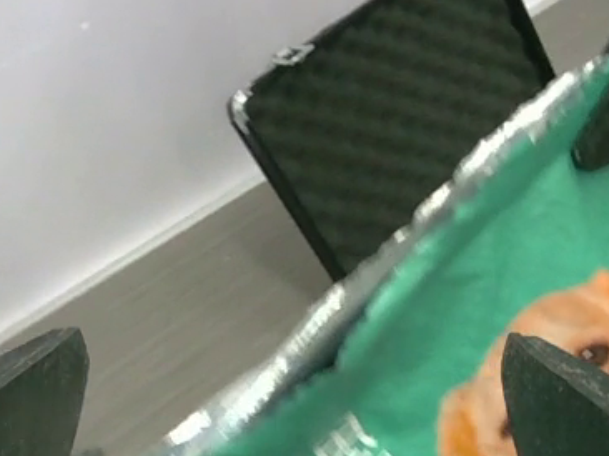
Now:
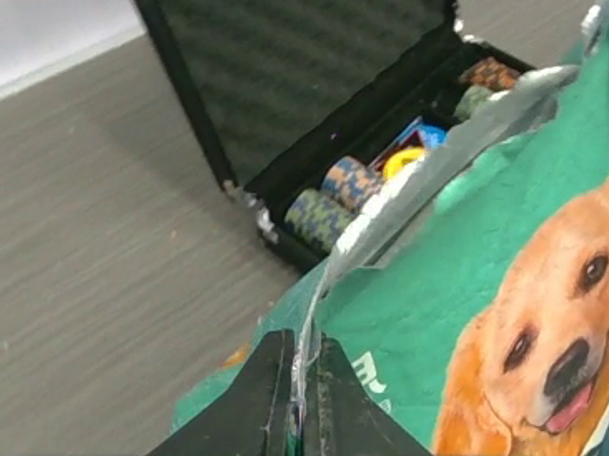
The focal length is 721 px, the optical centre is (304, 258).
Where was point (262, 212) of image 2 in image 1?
hidden
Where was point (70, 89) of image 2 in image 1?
[226, 221]
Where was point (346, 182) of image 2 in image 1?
hidden
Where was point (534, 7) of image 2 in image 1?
out of view
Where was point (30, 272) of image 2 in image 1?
[193, 382]
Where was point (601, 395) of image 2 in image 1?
out of view
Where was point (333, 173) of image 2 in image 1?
hidden
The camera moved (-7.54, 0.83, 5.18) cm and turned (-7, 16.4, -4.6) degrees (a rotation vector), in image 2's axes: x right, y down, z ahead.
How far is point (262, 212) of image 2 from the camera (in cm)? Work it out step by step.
In image 1: hidden, so can't triangulate
Depth by eye ≈ 53.6 cm
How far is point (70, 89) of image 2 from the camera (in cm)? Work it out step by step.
In image 1: (226, 221)
Lens distortion: small
Corrected for the turn = (226, 221) rotated by (7, -16.4, 4.6) degrees = (9, 109)
Disparity in x = 9 − 70 = -61 px
Pixels from centre = 9 − 304 = -295 px
Depth = (focal length × move right − pixels from centre × move ahead) ÷ disparity = (721 × (-7.54) − (-295) × 5.18) ÷ (-61) = (-5436.34 − (-1528.1)) ÷ (-61) = -3908.24 ÷ (-61) = 64.1 cm
